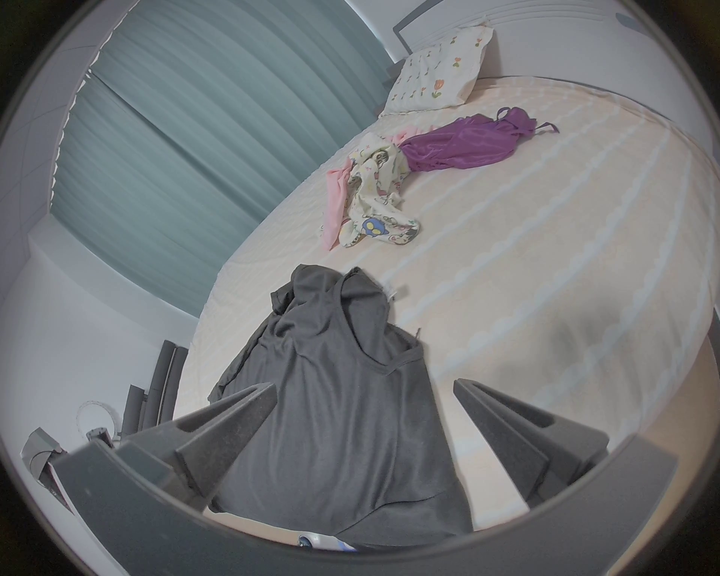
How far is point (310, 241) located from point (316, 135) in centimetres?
121.3

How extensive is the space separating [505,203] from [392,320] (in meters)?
0.233

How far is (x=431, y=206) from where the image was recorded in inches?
12.19

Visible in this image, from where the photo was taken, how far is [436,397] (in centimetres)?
16.8

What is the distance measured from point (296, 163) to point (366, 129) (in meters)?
0.629

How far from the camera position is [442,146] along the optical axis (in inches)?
11.86

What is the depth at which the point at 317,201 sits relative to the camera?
26.82 inches

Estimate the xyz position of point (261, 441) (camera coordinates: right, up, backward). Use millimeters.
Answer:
(-166, -259, -256)

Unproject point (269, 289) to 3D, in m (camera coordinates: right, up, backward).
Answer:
(-0.257, -0.003, -0.528)

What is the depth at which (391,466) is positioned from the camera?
5.81 inches

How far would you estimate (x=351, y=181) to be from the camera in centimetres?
33.5

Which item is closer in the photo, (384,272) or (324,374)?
(324,374)

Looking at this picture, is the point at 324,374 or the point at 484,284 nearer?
the point at 484,284

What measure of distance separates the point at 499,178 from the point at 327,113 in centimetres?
143.8

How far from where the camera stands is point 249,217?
1489mm

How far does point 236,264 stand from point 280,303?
2.870 feet

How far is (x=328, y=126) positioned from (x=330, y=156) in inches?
9.16

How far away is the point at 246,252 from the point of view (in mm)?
1017

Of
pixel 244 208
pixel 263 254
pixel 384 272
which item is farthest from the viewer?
pixel 244 208

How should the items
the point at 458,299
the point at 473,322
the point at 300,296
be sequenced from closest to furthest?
the point at 473,322, the point at 458,299, the point at 300,296

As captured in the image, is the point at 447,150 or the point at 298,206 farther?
the point at 298,206

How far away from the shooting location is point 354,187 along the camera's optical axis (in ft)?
1.130

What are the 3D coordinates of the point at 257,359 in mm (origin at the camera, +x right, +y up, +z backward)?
(-224, -157, -384)
